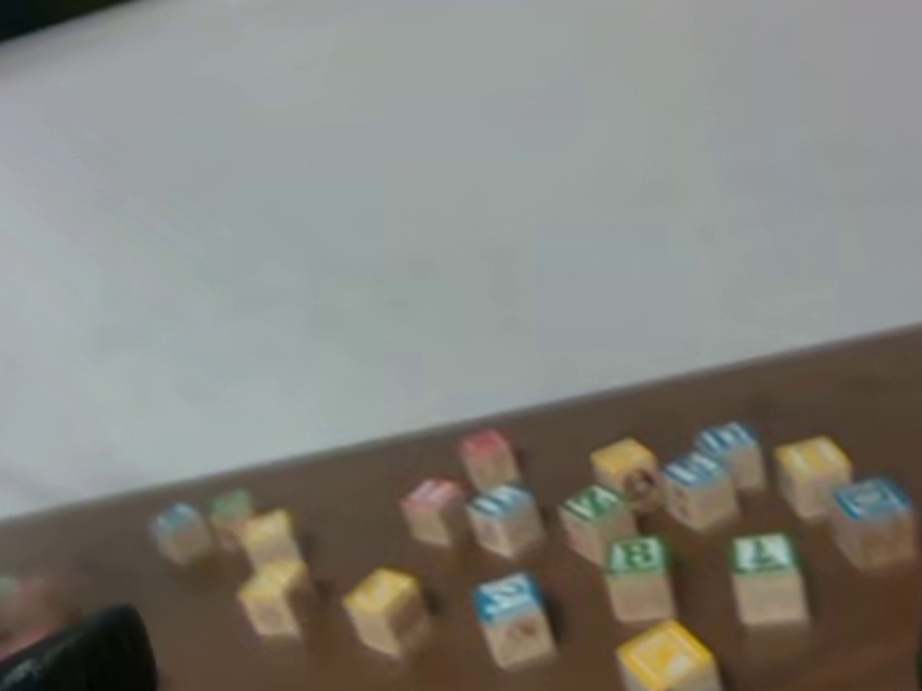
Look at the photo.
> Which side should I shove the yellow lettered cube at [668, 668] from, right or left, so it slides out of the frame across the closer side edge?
Left
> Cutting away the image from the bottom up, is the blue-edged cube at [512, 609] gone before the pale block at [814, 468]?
Yes
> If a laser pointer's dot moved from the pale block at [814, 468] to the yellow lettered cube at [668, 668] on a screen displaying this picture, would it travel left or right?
Left
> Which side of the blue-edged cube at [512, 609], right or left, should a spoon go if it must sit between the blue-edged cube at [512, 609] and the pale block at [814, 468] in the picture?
Right
